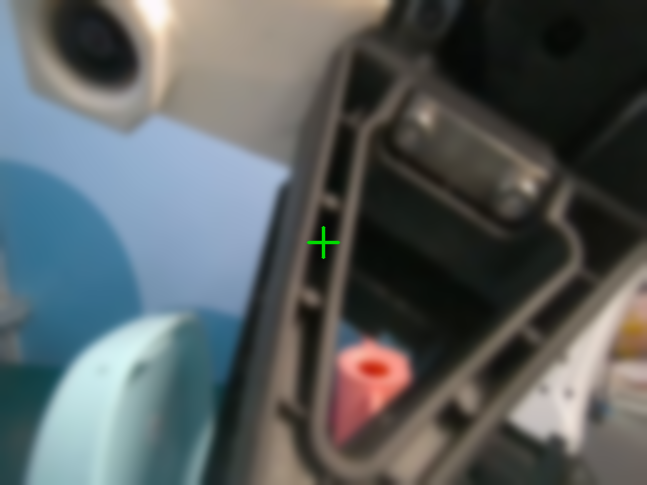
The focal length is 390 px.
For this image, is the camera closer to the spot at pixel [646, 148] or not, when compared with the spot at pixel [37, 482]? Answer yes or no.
No
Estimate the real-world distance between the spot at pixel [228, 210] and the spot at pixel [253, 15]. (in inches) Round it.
22 inches
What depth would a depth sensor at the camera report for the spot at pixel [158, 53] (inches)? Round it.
4 inches
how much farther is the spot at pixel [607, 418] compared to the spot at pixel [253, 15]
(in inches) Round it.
22 inches
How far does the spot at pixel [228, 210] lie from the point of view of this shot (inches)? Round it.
25 inches
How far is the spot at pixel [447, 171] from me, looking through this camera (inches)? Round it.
3 inches
